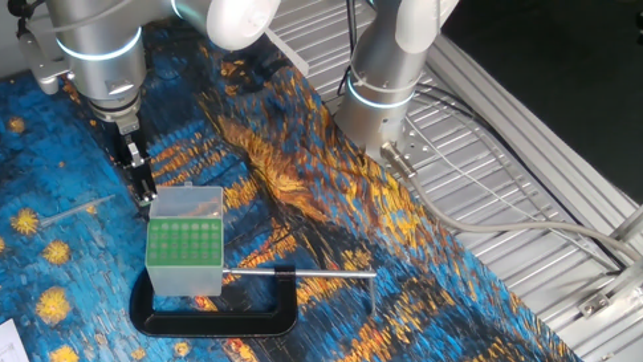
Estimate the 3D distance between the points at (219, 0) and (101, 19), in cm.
13.2
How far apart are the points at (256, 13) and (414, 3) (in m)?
0.352
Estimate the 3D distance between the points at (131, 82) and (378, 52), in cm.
46.0
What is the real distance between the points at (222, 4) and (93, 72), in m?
0.186
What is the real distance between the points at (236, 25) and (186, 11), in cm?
6.3
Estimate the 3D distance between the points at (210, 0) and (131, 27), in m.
0.112
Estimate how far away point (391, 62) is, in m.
1.018
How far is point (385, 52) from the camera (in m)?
1.007
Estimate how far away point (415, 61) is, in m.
1.023
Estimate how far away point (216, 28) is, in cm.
65.2
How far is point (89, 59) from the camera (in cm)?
72.1
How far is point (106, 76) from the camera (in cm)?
73.3
